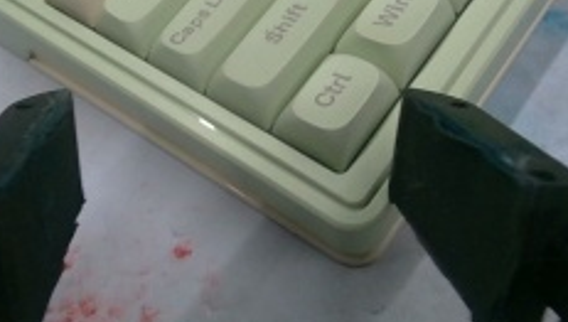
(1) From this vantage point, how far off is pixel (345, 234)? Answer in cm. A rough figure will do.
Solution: 11
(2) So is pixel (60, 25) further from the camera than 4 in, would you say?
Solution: Yes.
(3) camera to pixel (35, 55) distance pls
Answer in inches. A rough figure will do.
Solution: 6
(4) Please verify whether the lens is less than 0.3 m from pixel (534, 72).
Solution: Yes.
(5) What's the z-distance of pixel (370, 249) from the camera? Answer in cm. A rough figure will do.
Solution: 12
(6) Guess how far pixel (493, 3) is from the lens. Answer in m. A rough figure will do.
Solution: 0.12
